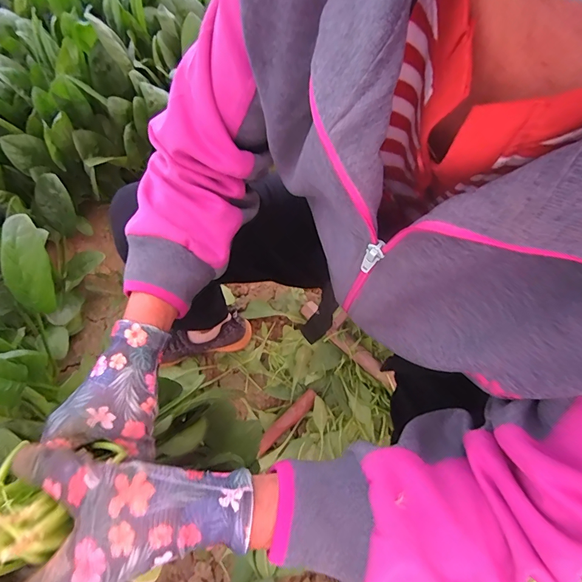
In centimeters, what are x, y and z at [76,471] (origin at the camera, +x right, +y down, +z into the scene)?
(-12.1, 10.2, 22.2)

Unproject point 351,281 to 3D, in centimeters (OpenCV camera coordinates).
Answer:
(4.3, -0.7, 28.2)

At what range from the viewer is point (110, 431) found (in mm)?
282

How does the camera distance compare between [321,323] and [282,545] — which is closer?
[282,545]

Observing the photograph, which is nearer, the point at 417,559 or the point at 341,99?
the point at 341,99

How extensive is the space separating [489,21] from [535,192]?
0.072 meters

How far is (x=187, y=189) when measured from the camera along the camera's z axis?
1.143 feet

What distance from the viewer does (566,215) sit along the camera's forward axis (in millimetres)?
142

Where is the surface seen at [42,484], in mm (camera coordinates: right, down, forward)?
(-138, 107, 217)

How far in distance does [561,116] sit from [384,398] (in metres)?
0.650

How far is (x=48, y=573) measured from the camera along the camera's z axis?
0.673ft

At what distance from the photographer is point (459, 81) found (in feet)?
0.520

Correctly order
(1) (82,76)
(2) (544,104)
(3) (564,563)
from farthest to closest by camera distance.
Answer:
1. (1) (82,76)
2. (3) (564,563)
3. (2) (544,104)

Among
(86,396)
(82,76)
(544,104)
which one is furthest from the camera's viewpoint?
(82,76)

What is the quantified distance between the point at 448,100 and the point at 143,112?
69.8 centimetres

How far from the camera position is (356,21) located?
0.529 ft

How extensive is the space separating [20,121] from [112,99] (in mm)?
201

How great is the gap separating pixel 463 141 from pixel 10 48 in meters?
0.940

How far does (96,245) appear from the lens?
898mm

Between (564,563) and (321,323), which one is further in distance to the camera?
(321,323)

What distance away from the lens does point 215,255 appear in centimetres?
35.6

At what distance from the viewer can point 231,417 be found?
21.20 inches

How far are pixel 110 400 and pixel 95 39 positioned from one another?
27.15 inches
